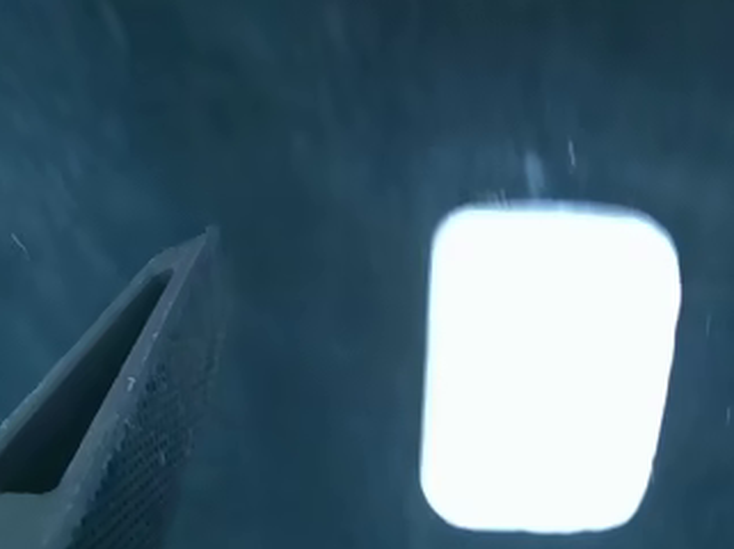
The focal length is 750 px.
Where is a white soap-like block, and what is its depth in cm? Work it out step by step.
Location: (554, 273)
Endpoints: (426, 362), (668, 374)
Apparent span = √((668 − 426)² + (374 − 362)²) = 242 px
Physical span ≈ 6.4 cm
Depth = focal length × physical span ÷ apparent span = 750 × 6.4 ÷ 242 = 19.8 cm
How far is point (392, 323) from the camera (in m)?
0.192
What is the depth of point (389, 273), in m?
0.187
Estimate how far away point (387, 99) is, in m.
0.172
